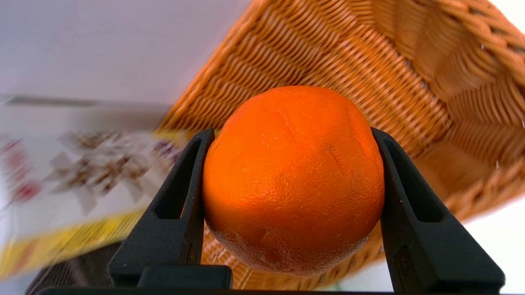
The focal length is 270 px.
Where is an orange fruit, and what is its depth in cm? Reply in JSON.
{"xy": [294, 182], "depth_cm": 7.7}
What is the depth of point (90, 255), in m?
0.397
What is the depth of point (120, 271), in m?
0.065
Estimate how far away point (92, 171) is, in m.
0.162
